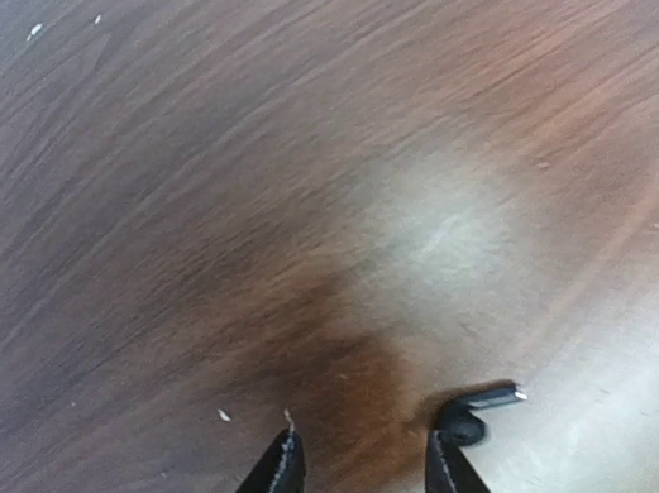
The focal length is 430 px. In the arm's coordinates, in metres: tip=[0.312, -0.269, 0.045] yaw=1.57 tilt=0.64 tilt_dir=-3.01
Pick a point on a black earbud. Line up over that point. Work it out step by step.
Black earbud: pixel (477, 405)
Where the gripper would land: (376, 417)
Gap right in the image ≈ 0.034 m
Gap up in the image ≈ 0.003 m
Image right, in the arm's axes = (cos(yaw), sin(yaw)) = (cos(1.57), sin(1.57)) = (0.001, 1.000)
Image up, in the arm's axes = (-sin(yaw), cos(yaw)) = (-1.000, 0.001)
Move = gap right · image right + gap up · image up = 0.034 · (0.001, 1.000) + 0.003 · (-1.000, 0.001) = (-0.003, 0.034) m
Goal = tip + move = (0.312, -0.269) + (-0.003, 0.034) = (0.309, -0.235) m
Distance to move = √((-0.003)² + 0.034²) = 0.034 m
Lined up to begin with (within 0.02 m)? 0.034 ≥ 0.02, so no
